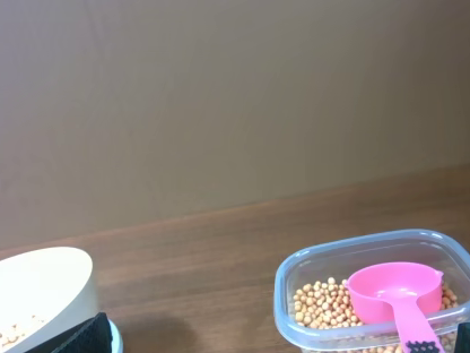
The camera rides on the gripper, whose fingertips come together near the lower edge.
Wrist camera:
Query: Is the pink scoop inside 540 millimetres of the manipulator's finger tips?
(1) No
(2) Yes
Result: 2
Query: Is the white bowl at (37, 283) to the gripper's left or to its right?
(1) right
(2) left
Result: 2
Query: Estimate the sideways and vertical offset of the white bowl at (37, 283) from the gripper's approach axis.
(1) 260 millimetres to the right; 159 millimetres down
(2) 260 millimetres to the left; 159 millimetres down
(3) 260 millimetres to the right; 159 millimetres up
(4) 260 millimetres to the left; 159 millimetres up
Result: 2
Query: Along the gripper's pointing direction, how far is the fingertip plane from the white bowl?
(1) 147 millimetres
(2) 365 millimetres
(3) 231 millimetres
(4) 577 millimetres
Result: 3
